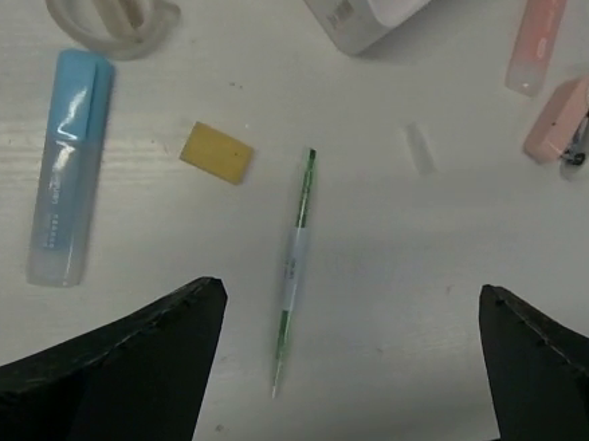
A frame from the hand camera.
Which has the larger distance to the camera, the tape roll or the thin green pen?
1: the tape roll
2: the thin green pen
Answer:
2
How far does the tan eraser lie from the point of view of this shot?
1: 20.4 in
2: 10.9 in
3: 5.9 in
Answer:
2
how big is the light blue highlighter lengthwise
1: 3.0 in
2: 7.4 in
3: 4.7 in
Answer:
3
